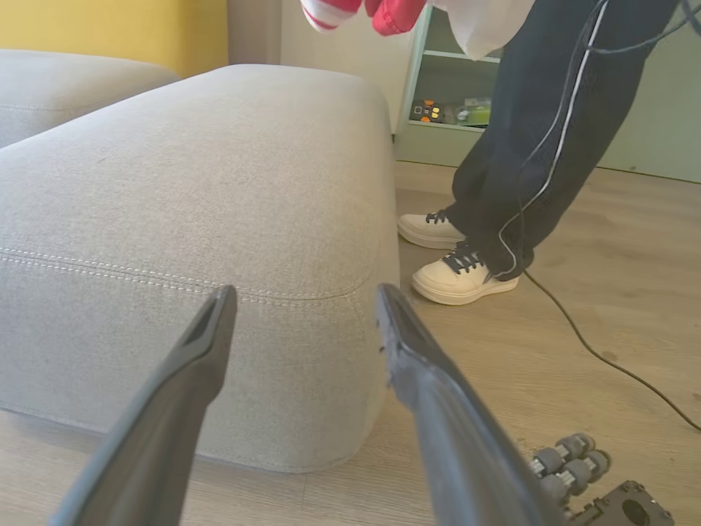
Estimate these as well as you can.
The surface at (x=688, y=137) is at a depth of 171.4 cm.
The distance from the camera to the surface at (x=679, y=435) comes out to 65.9 cm.
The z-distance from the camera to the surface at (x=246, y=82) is 76.1 cm.
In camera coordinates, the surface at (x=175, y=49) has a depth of 96.1 cm.
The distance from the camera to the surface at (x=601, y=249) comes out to 116.4 cm.
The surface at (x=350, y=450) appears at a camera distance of 40.0 cm.
